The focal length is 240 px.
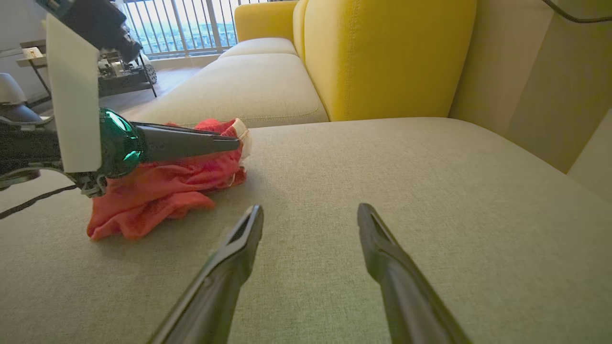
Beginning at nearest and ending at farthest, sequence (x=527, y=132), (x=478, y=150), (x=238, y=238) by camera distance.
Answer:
(x=238, y=238)
(x=478, y=150)
(x=527, y=132)

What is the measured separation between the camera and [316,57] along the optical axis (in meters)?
0.889

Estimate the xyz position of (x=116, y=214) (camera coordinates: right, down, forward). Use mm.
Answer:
(-173, 21, 211)

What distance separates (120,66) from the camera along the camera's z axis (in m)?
2.433

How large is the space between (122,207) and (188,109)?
53.2 cm

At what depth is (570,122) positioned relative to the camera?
1.557ft

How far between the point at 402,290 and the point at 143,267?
226 millimetres

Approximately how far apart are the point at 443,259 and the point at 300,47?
67.12 inches

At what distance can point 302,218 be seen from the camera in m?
0.245

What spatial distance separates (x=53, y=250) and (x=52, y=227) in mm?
41

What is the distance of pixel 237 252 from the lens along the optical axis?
8.2cm

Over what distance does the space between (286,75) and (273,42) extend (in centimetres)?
139.9

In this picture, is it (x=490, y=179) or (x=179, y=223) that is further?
(x=490, y=179)

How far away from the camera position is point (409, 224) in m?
0.235

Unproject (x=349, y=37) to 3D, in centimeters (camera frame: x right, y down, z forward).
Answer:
(9.6, -34.6, 52.3)

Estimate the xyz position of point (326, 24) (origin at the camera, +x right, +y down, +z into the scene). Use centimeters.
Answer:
(5.8, -48.9, 67.8)

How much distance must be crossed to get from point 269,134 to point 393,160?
21.4cm

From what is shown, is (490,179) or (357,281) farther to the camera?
(490,179)

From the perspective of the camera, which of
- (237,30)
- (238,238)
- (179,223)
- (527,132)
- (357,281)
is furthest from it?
(237,30)

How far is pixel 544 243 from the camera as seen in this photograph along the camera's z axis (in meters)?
0.216

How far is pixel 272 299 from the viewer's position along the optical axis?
0.185m

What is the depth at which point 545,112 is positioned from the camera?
46.2cm

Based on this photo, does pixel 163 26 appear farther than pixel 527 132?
Yes
